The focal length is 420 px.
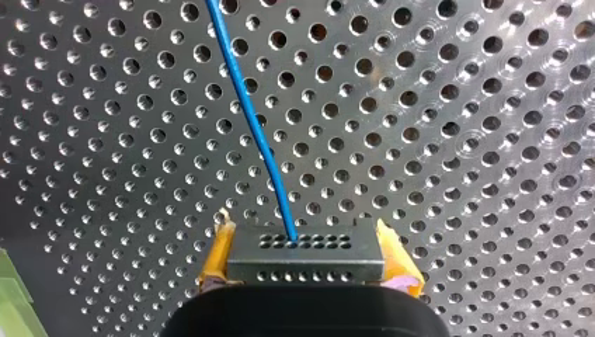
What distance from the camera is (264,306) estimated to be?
7.9 centimetres

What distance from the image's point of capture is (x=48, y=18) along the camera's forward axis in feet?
0.713

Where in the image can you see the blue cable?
(253, 120)

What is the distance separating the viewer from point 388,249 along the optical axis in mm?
120

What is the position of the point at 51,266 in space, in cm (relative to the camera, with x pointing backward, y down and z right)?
(-30.6, 6.2, -17.9)

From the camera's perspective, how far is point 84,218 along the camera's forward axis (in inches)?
11.12

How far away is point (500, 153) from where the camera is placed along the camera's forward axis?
0.228 m

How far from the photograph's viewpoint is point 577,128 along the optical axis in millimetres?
217

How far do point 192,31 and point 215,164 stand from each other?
7.5cm

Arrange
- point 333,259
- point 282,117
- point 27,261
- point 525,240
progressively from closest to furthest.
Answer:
1. point 333,259
2. point 282,117
3. point 525,240
4. point 27,261

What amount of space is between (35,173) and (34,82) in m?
0.060

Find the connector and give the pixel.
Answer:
(305, 260)

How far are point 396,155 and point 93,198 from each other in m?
0.191

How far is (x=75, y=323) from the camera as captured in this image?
1.097 feet

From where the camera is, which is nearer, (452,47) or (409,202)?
(452,47)

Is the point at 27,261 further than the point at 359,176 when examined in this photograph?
Yes

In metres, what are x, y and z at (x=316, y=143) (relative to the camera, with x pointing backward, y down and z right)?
(-0.236, -0.020, 0.010)

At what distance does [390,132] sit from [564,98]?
8.5cm

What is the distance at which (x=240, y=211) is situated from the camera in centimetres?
26.5
